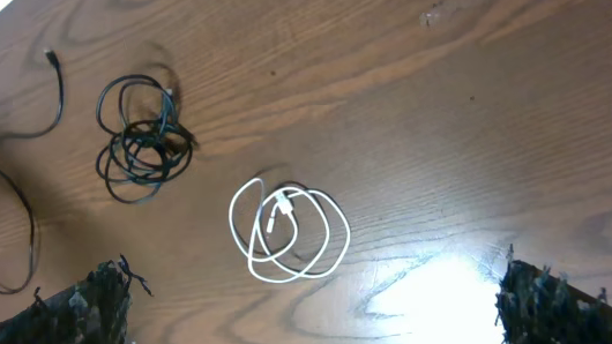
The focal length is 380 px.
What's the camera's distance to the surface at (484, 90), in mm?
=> 349 millimeters.
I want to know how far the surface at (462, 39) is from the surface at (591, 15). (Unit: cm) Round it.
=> 10 centimeters.
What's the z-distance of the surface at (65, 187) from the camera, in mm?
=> 577 millimeters.
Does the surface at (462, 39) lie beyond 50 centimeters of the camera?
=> No.
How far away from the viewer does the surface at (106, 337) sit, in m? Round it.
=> 0.09 meters.
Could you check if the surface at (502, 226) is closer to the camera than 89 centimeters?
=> Yes.
